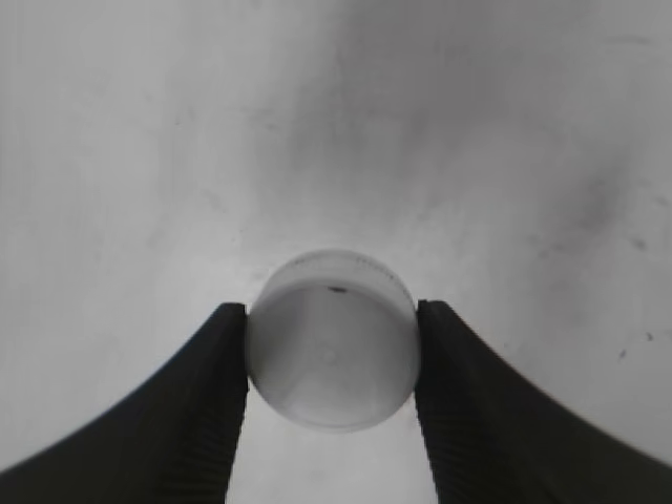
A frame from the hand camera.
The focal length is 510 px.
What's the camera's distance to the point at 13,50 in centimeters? 15.7 centimeters
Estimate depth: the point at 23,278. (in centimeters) 17.5 centimeters
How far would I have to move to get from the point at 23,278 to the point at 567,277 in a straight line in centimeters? 18.0 centimeters
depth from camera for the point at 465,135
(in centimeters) 15.8 centimeters
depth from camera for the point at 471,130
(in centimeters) 15.7 centimeters
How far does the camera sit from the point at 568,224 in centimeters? 16.3 centimeters
